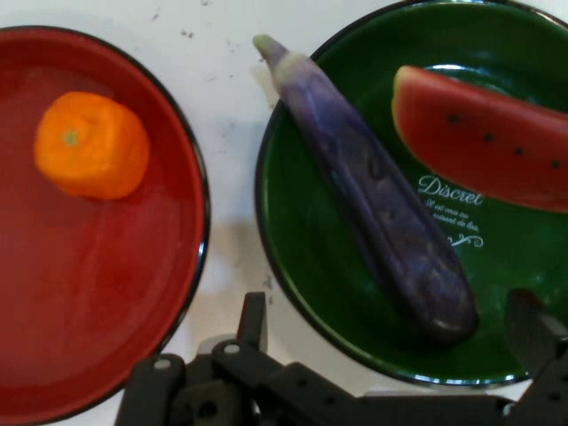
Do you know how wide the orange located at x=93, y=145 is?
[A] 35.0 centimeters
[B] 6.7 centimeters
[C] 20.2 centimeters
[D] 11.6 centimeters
B

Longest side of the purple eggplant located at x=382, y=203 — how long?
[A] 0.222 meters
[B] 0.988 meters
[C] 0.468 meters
A

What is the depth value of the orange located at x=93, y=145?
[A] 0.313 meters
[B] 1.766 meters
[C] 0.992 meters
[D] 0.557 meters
A

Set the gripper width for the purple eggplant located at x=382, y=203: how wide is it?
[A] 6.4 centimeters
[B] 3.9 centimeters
B

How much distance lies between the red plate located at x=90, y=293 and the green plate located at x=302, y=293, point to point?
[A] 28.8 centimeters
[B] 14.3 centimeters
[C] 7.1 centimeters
B

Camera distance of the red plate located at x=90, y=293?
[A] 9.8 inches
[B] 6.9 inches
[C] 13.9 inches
C

